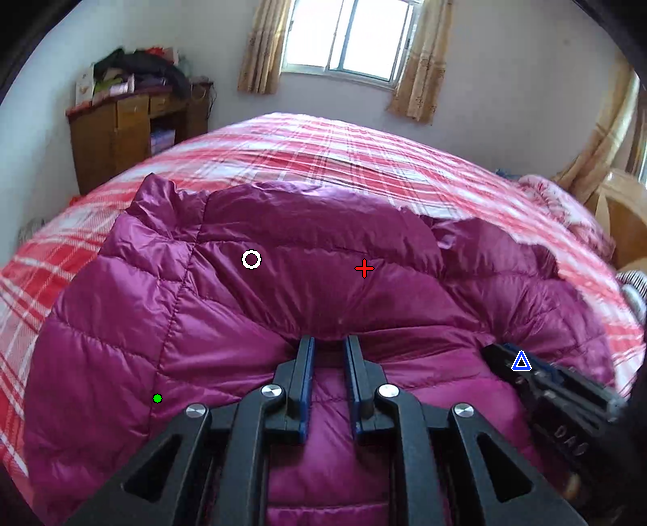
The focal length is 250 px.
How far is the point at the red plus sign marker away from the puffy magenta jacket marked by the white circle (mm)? approximately 62 mm
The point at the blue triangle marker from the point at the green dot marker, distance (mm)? approximately 197 mm
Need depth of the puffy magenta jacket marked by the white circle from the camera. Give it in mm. approximately 131 mm
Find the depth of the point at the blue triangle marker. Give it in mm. approximately 110 mm
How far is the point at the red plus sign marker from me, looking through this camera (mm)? approximately 132 mm
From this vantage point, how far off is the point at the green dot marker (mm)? approximately 82 mm
